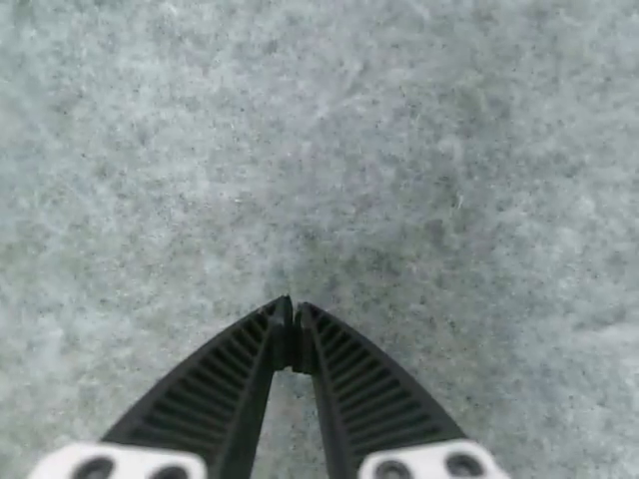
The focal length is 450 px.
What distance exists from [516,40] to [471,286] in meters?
0.080

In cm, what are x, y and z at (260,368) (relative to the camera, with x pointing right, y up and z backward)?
(-1.2, -3.0, -10.1)

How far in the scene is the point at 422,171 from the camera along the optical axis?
0.462 feet

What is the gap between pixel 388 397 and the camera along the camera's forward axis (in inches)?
3.58

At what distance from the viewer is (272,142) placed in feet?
0.476

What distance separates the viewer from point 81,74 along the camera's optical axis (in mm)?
149

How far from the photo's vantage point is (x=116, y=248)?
0.142 m

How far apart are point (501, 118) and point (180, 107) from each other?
0.335 feet

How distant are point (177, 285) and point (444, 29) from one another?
0.117 m

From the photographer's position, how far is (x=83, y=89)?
148mm

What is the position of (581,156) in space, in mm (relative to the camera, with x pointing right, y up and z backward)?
(83, 24, -141)

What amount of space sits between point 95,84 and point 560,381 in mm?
171

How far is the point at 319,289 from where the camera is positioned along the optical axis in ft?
0.450

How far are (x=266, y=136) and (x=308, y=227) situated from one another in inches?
1.28

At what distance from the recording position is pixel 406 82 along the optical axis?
0.145 meters

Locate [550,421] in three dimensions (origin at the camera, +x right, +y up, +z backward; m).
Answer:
(0.068, -0.054, -0.131)

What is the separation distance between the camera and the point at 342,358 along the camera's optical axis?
0.104 metres

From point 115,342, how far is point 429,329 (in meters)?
0.095
